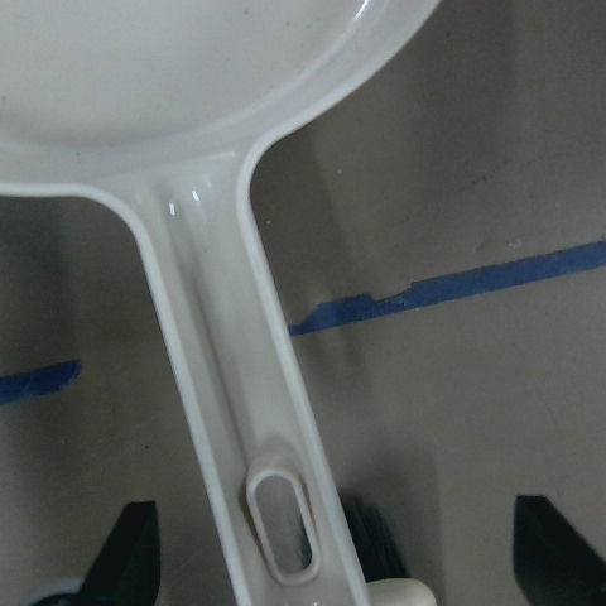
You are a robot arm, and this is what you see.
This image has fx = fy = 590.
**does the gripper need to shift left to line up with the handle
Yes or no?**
Yes

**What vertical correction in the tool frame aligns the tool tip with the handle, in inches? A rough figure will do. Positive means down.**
-3

